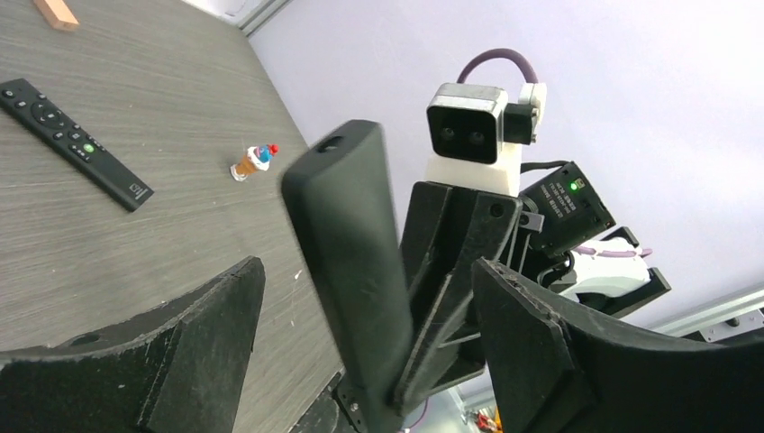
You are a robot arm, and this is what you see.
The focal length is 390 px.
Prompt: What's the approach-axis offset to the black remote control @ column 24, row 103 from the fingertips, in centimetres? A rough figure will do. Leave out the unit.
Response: 22

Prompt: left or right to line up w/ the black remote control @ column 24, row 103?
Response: left

